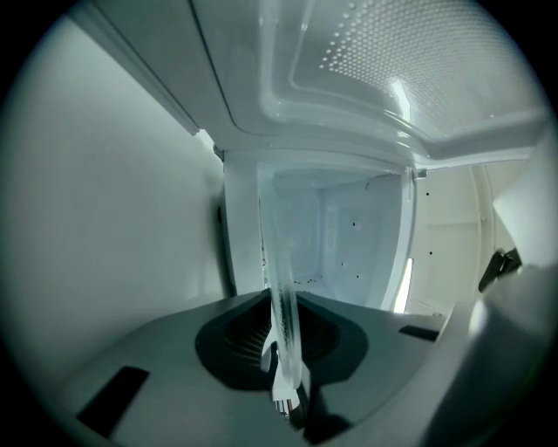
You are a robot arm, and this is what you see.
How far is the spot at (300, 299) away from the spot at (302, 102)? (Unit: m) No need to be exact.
0.12m
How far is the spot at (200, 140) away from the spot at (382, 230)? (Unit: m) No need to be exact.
0.25m
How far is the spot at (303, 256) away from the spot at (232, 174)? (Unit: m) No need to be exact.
0.36m
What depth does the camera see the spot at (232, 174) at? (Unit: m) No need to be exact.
0.10m
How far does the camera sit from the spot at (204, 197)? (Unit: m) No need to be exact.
0.11m
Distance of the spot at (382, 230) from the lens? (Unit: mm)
170mm
